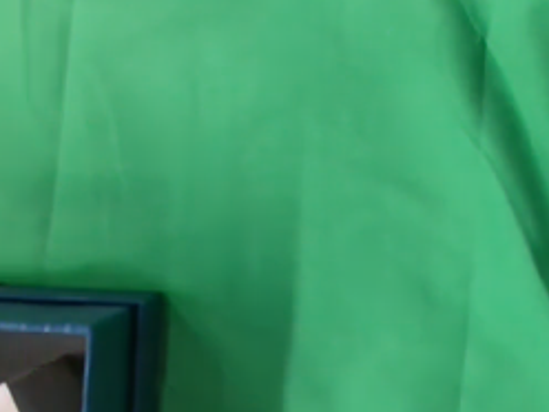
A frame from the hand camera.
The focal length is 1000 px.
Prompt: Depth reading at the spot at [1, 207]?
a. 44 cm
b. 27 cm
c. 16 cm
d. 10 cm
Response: a

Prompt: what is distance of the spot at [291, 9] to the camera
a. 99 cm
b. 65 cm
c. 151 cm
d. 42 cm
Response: d

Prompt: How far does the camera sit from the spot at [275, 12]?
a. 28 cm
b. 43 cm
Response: b

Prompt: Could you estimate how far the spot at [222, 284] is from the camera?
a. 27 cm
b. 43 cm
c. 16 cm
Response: b

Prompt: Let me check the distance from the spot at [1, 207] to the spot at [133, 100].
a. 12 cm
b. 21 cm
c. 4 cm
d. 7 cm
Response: d

